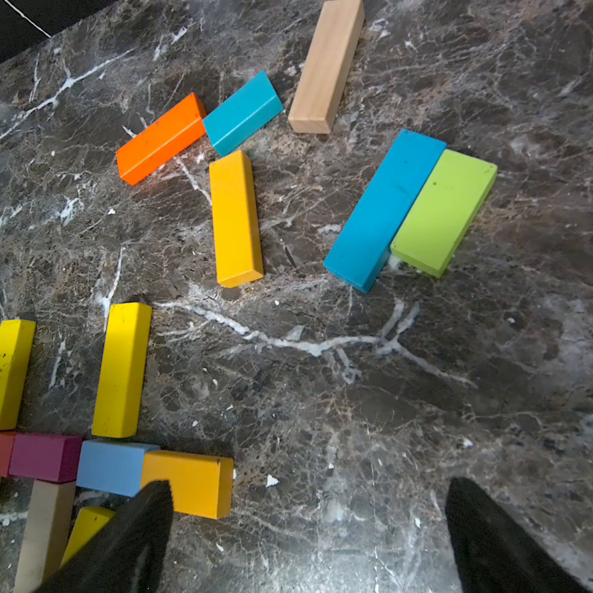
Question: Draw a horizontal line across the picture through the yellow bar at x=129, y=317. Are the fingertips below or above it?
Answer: Below.

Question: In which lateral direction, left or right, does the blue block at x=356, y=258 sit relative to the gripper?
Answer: Right.

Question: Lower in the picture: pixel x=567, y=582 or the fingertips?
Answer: Pixel x=567, y=582.

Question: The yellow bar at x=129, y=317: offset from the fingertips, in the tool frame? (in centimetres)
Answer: 13.3 cm to the left; 3.3 cm down; 15.6 cm forward.

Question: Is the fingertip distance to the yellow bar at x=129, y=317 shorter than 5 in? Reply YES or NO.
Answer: NO.

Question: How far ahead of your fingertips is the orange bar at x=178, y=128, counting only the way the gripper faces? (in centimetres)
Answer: About 24.5 cm.

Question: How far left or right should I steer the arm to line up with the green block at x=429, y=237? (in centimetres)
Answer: 6.7 cm to the right.

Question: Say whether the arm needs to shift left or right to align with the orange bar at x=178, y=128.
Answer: Left.

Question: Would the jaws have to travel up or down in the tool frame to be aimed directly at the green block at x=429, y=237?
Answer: Up.

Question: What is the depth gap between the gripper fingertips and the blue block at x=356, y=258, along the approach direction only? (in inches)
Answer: About 4.8 in.

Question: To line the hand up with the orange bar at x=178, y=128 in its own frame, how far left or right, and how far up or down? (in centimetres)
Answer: 10.7 cm to the left; 8.6 cm up.

